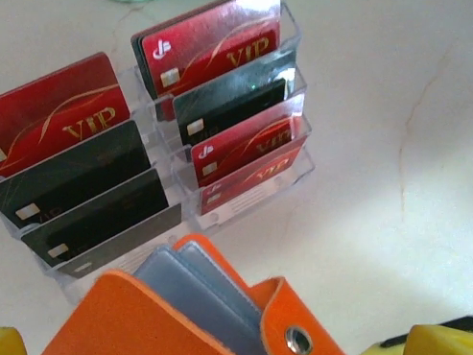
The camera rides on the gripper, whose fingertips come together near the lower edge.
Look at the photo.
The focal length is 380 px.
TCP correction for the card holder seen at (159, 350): left: 15 millimeters, down: 12 millimeters
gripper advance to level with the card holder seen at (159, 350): 9 millimeters
